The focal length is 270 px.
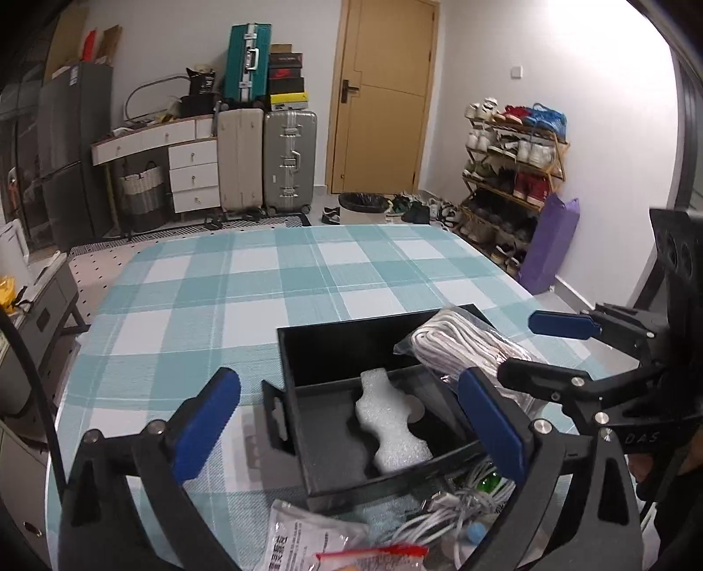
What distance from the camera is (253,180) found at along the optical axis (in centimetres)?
159.1

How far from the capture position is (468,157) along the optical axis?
181.8 cm

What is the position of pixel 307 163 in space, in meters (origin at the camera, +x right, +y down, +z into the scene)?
(-0.281, -0.848, 1.621)

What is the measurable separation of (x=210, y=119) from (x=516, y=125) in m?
1.82

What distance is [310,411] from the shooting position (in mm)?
209

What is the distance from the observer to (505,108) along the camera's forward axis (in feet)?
3.74

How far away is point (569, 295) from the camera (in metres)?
1.18

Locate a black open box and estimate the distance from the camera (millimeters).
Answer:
(342, 330), 199 millimeters

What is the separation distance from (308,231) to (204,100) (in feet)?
5.11

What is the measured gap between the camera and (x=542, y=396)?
0.345 ft

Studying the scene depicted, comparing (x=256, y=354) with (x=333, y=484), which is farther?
(x=256, y=354)

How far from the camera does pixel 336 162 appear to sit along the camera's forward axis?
2136 millimetres

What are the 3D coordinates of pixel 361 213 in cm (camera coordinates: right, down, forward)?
(5.2, -35.4, 118.6)

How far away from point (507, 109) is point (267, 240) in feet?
5.31

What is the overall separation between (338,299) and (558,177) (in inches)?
59.92

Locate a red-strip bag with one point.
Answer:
[373, 553]

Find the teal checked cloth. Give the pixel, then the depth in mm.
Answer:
(263,272), 378 mm

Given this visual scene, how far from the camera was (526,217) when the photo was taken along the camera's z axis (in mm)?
1319

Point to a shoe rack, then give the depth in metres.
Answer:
(509,176), 1.310 metres

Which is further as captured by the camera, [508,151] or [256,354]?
[508,151]

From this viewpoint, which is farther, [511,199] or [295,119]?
[295,119]

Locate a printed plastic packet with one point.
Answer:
(298, 540)

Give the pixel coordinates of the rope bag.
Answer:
(462,346)
